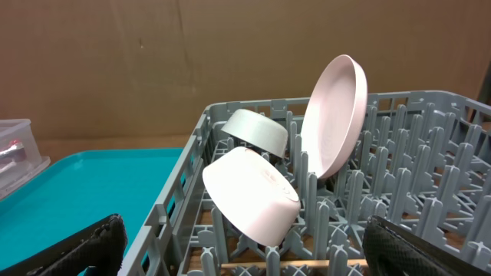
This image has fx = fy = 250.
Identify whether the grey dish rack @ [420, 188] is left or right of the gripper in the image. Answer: right
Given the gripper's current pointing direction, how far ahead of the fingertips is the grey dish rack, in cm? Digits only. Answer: 22.0
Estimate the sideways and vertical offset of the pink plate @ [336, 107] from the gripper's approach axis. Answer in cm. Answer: 13.9 to the right / 4.5 down
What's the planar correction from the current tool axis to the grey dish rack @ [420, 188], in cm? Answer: 25.0 to the right / 14.1 down
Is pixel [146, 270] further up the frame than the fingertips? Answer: no
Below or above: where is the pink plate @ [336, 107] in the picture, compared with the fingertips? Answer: above
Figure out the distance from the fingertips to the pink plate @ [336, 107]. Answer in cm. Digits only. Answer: 32.5
